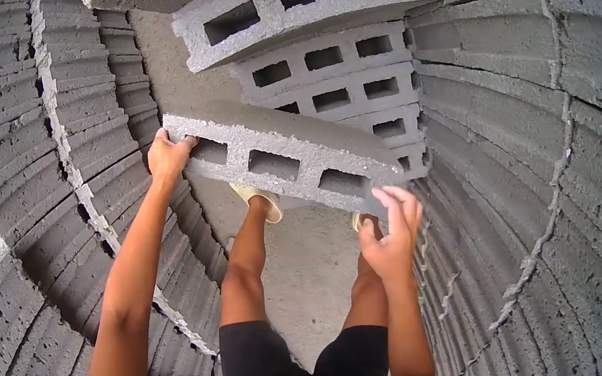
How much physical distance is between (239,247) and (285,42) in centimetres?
50.2

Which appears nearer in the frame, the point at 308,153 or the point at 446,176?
the point at 308,153

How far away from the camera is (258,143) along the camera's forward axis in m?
0.369

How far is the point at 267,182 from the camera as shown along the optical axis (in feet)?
1.313

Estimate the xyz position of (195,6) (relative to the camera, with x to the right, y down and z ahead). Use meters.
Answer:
(-0.152, -0.267, 0.272)

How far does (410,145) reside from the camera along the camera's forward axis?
574 millimetres

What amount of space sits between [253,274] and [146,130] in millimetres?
508

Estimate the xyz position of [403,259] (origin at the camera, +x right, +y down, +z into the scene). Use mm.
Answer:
(127, 87, 285)

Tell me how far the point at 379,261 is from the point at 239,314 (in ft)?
1.089

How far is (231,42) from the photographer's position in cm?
30.3

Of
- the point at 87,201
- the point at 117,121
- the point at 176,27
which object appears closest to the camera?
the point at 176,27

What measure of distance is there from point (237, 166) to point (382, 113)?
348 millimetres

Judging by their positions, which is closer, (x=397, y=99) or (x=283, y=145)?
(x=283, y=145)

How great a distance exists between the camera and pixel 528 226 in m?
0.211

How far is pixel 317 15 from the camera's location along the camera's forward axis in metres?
0.280

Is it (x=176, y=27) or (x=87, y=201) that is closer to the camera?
(x=176, y=27)

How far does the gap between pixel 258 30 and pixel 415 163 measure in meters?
0.486

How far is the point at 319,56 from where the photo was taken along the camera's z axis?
0.647 metres

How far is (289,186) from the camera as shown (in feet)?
1.314

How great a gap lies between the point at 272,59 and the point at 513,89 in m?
0.458

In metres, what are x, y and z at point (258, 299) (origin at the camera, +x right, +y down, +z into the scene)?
(-0.093, 0.242, 0.505)

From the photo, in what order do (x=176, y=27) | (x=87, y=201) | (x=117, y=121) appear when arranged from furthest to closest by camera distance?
(x=117, y=121) > (x=87, y=201) > (x=176, y=27)

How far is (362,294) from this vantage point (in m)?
0.504
